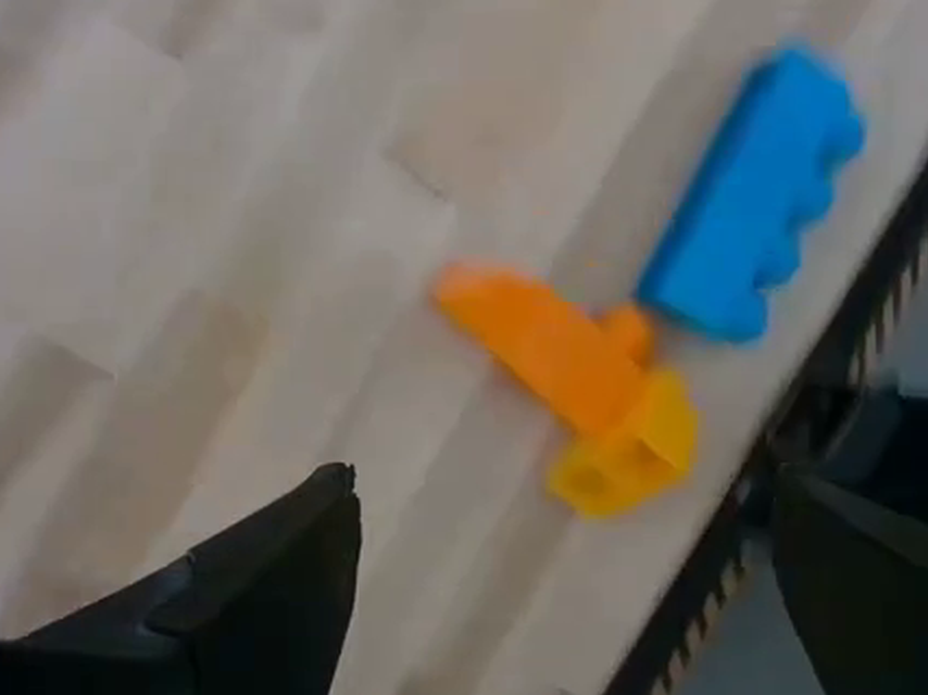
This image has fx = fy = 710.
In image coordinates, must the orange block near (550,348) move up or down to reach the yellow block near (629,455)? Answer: down
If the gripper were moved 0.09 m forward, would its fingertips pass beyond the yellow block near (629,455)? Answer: no
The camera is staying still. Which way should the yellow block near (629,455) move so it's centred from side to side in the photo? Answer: left
